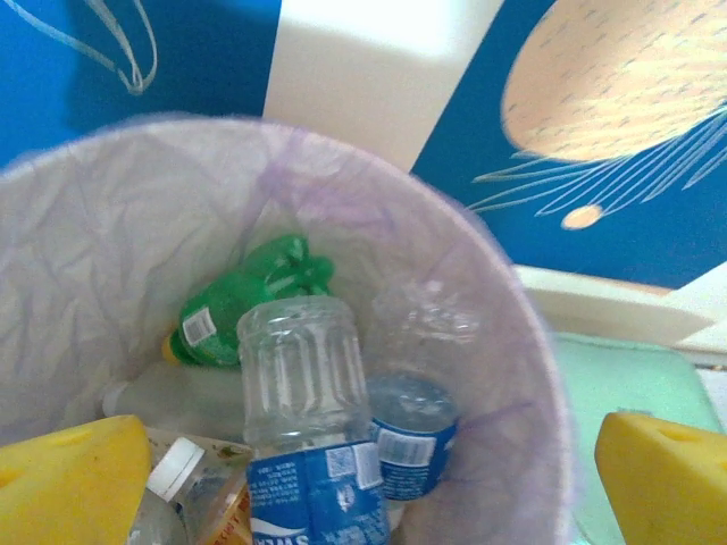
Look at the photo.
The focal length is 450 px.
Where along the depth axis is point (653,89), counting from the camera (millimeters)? Roughly 313 millimeters.
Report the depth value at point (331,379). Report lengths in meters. 0.213 meters or so.
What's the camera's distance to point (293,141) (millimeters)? Maybe 246 millimeters.
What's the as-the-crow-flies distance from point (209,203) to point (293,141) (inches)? I get 2.6 inches.
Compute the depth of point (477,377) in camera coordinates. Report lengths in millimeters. Approximately 248 millimeters.
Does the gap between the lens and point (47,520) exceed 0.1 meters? No.
